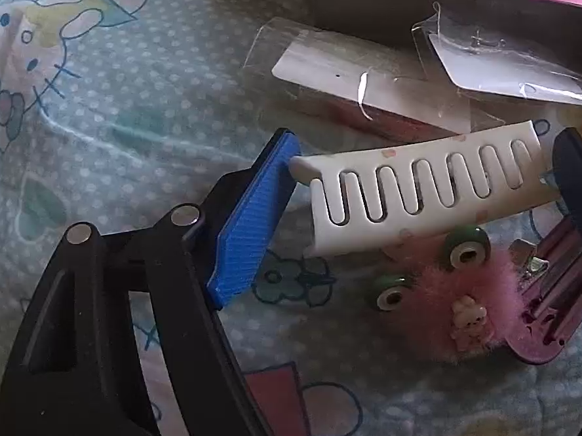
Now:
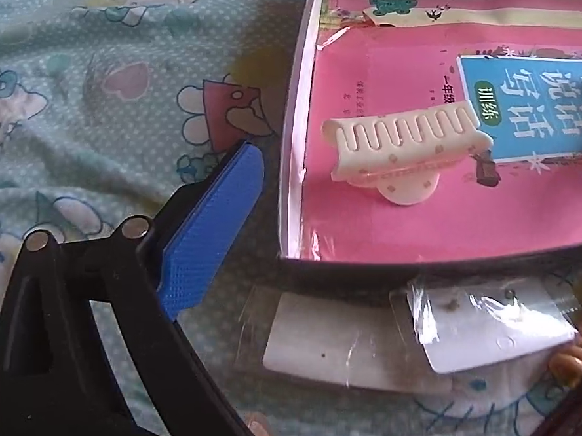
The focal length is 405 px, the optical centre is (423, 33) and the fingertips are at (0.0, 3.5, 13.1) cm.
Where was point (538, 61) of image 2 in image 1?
out of view
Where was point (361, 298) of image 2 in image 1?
[384, 40]
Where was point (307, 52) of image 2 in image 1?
out of view
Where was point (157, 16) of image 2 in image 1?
out of view
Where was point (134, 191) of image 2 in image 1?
out of view
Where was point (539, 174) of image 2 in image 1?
out of view
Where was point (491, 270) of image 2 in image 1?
[513, 29]
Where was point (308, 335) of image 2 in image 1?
[325, 58]
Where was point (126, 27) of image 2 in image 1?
out of view
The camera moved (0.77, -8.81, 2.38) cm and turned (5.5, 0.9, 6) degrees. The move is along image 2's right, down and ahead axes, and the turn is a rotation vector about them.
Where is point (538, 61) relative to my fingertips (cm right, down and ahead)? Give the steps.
Same point in image 1: out of view, so can't triangulate
Depth ≈ 27.9 cm
Right of the camera ≈ 8.1 cm
Down from the camera ≈ 1.9 cm
Offset = (right, down, depth) − fingertips = (8.1, 1.9, 27.9) − (0.0, 3.5, 13.1) = (8.1, -1.6, 14.8) cm
Between the fingers? no
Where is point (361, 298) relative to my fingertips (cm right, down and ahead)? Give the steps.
Same point in image 1: (384, 40)
Lens distortion: too large to triangulate
Depth ≈ 13.8 cm
Right of the camera ≈ -2.5 cm
Down from the camera ≈ 10.8 cm
Offset = (right, down, depth) − fingertips = (-2.5, 10.8, 13.8) − (0.0, 3.5, 13.1) = (-2.5, 7.3, 0.7) cm
Between the fingers? no
